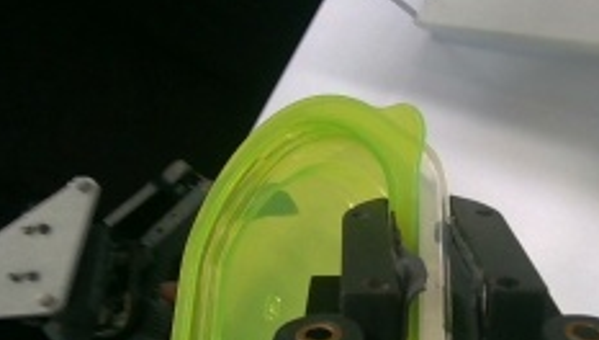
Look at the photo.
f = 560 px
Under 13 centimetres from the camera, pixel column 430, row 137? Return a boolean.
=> false
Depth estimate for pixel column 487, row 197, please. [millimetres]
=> ~243 millimetres
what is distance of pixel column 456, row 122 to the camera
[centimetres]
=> ~28.3 centimetres
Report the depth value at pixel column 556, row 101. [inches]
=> ~9.1 inches
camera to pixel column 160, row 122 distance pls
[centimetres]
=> ~120.0 centimetres
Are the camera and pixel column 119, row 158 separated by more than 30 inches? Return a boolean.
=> true
